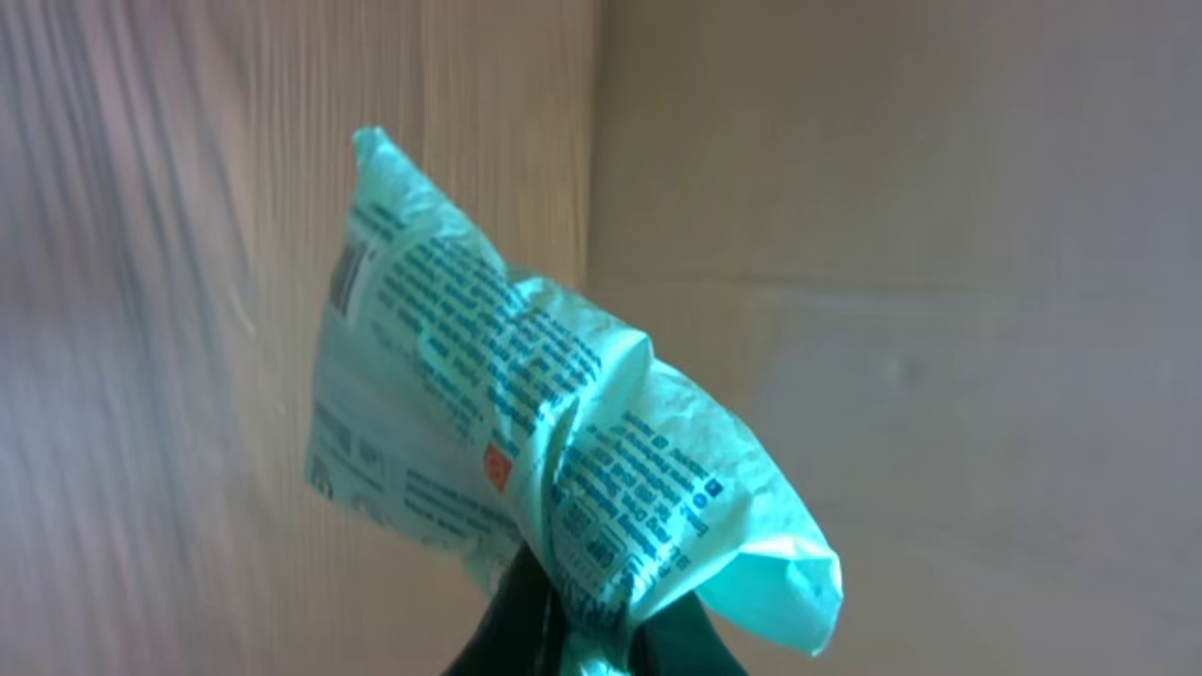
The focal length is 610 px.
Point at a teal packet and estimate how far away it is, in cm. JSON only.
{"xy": [511, 429], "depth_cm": 8.7}
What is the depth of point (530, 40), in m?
0.392
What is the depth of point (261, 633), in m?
0.269
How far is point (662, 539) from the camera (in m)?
0.077
